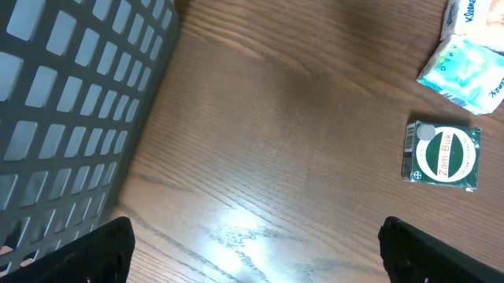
Measured along the approach axis, the fingertips are short of the green round-label Zam-Buk box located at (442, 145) by 15.9 centimeters.
In this image, the depth of the teal packet located at (462, 73) is roughly 25.5 centimeters.
From the hand's current position, the teal packet located at (462, 73) is to the right.
The TCP must translate sideways to align with the green round-label Zam-Buk box, by 19.2 centimeters right.
